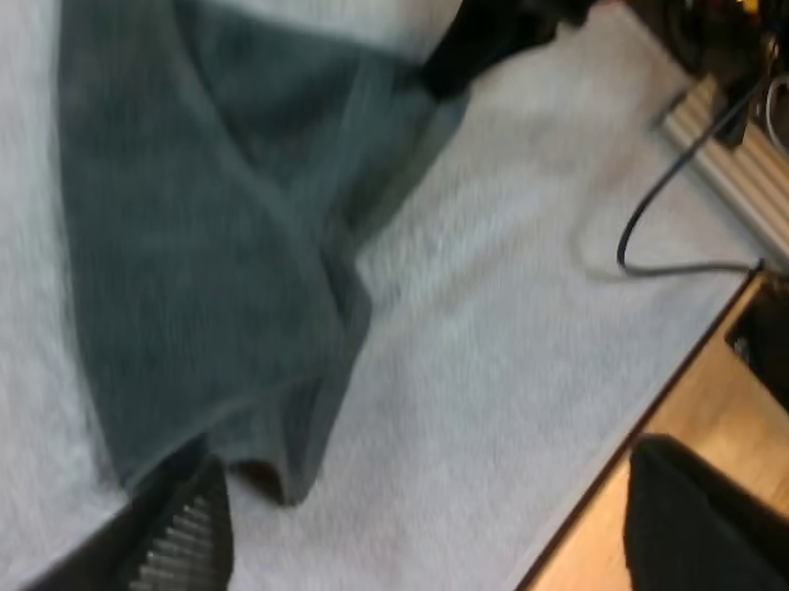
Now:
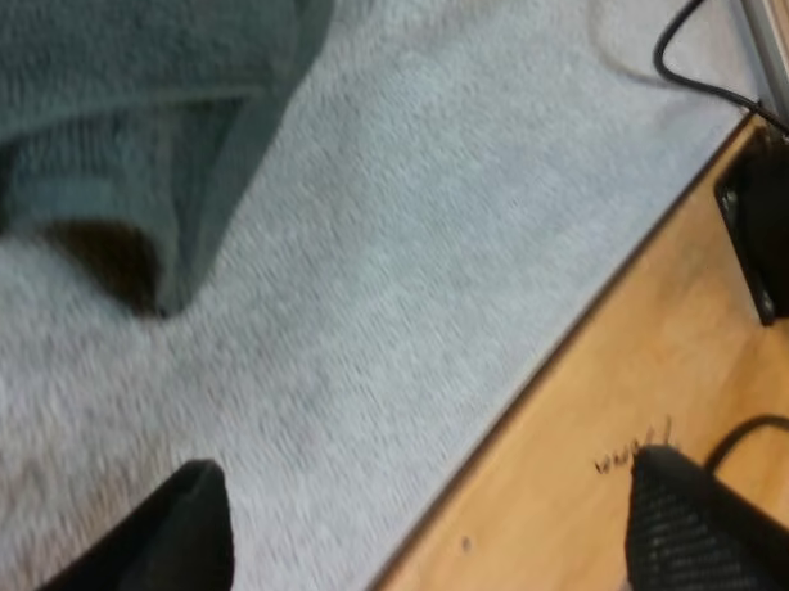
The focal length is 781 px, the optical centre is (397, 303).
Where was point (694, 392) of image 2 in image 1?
hidden
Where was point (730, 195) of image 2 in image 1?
[741, 340]
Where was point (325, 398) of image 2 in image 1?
[405, 542]
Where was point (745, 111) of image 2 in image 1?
[745, 274]
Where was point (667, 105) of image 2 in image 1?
[660, 291]
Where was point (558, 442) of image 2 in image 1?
[605, 558]
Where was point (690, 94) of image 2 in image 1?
[682, 276]
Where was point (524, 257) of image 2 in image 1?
[547, 425]
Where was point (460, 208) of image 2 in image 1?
[487, 402]
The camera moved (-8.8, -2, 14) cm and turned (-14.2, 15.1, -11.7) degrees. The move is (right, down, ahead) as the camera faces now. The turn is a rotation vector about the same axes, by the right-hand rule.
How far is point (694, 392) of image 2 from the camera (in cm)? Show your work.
In image 1: hidden, so can't triangulate
Estimated depth ≈ 38.7 cm
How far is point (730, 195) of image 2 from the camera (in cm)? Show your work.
In image 1: (741, 340)
Lens distortion: small
Corrected for the turn = (741, 340) rotated by (14.2, -15.1, 11.7) degrees = (524, 194)
Shift in x = 524 − 730 = -206 px
Pixels from centre = 524 − 397 = 127 px
Depth = (focal length × move right − pixels from centre × move ahead) ÷ shift = (781 × (-8.8) − 127 × 14) ÷ (-206) = (-6872.8 − 1778) ÷ (-206) = -8650.8 ÷ (-206) = 42.0 cm
